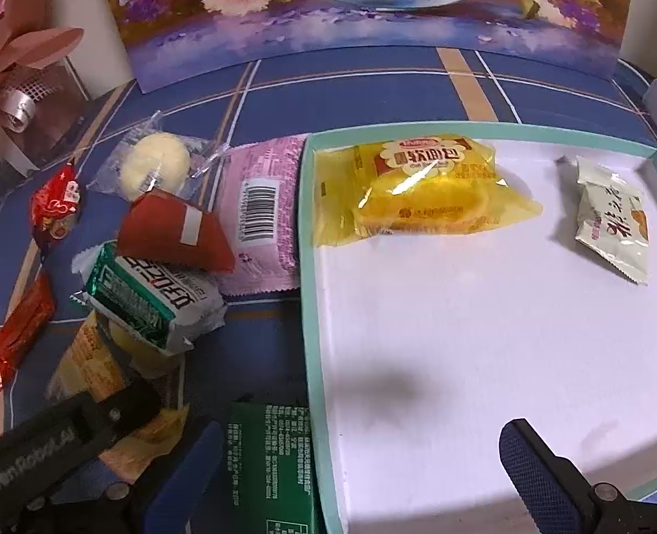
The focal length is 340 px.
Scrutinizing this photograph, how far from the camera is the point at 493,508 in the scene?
0.113 meters

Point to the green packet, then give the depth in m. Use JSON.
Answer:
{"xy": [273, 478], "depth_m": 0.115}

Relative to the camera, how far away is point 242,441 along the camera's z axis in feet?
0.408

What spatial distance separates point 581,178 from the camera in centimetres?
17.8

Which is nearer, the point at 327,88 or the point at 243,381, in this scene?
the point at 243,381

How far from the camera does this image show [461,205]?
0.507ft

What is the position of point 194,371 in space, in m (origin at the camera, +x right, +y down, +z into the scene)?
(-0.075, 0.054, 0.169)

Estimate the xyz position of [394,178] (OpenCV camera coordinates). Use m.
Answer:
(0.030, -0.041, 0.150)

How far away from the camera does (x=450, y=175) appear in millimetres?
148

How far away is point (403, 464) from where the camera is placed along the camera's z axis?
131mm

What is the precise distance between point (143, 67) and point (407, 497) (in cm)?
48.4

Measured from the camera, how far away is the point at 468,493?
0.391 feet

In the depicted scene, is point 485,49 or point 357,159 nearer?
point 357,159

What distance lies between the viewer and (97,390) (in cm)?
12.6

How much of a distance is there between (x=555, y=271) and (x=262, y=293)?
6.64 inches

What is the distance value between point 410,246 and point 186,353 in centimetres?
13.9

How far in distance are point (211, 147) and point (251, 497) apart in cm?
24.6

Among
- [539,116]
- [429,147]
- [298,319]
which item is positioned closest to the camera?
[429,147]
